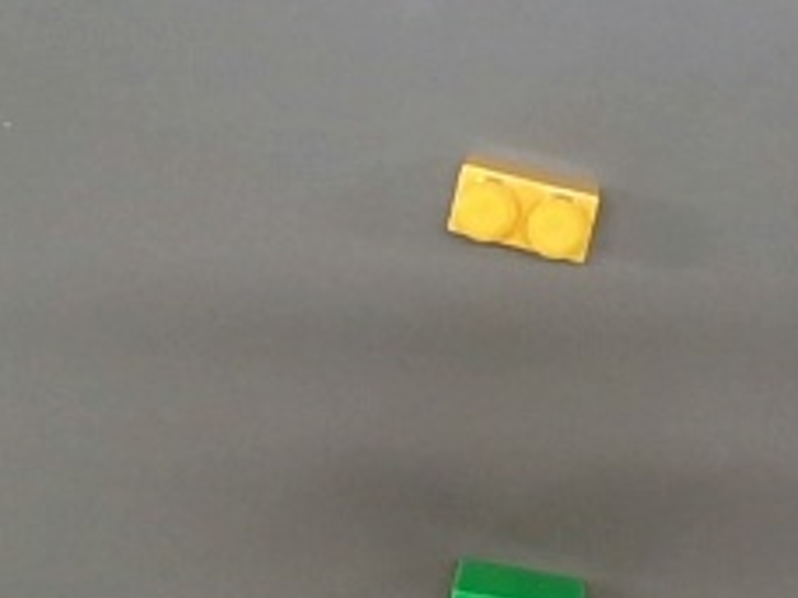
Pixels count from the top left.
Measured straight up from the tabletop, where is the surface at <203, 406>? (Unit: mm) roughly 0 mm
